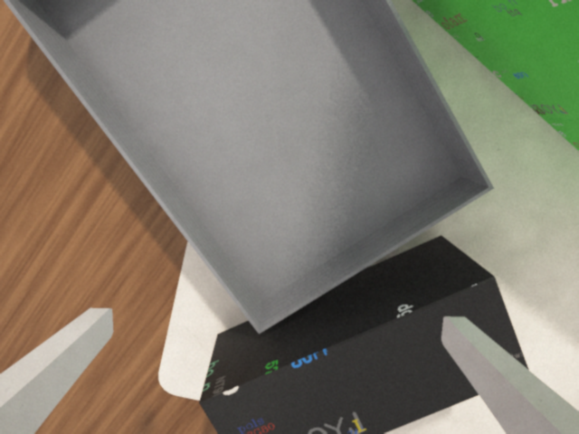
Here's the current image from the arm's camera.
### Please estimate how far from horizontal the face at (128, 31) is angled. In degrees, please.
0

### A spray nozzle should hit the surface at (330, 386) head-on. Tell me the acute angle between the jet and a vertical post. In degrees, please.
0

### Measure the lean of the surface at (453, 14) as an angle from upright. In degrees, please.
0

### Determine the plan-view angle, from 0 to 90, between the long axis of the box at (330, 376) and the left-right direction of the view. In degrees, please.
25

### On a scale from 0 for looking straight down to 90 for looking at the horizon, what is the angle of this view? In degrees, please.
14

